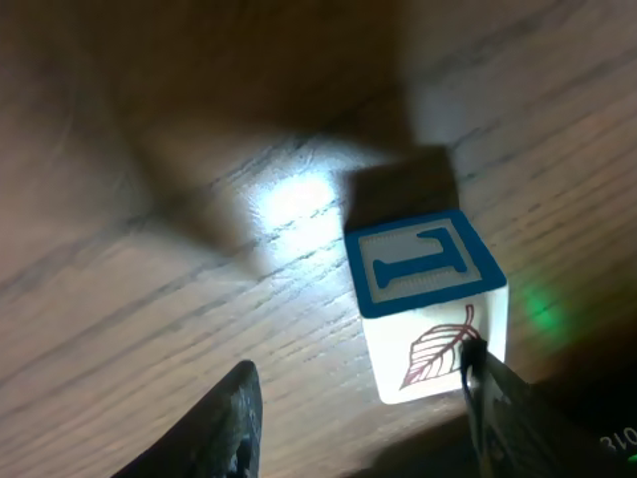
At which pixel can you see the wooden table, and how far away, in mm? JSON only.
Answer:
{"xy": [93, 199], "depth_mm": 97}

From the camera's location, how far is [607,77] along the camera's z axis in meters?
0.088

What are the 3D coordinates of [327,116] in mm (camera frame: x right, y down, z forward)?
(2, -25, 89)

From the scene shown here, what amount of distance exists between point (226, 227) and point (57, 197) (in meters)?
0.035

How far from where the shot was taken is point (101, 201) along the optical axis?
0.320 feet

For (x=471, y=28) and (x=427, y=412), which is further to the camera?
(x=427, y=412)

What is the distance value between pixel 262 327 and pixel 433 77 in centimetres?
7.9

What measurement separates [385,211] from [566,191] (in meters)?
0.046

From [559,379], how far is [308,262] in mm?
107

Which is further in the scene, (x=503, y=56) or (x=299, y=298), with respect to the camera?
(x=299, y=298)

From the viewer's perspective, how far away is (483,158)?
0.319 ft

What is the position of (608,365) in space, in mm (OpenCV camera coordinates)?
(105, 46, 147)

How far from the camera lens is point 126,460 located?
154 mm

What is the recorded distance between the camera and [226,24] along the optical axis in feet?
0.259

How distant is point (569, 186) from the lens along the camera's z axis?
10.3 centimetres

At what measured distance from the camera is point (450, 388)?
0.309 ft

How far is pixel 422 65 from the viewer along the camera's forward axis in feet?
0.278
